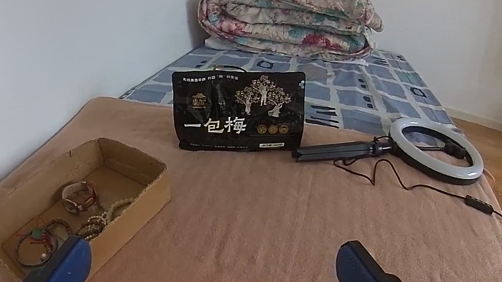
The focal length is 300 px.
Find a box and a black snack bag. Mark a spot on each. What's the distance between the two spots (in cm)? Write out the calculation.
Box: pixel (121, 173), depth ≈ 49.3 cm
Black snack bag: pixel (223, 109), depth ≈ 52.5 cm
Offset across the image ≈ 20.7 cm
Depth offset = 52.5 − 49.3 = 3.2 cm
Total distance = √(offset across the image² + depth offset²) = √(20.7² + 3.2²) = 20.9 cm
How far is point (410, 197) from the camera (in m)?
0.425
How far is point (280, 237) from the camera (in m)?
0.381
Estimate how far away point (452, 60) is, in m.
1.216
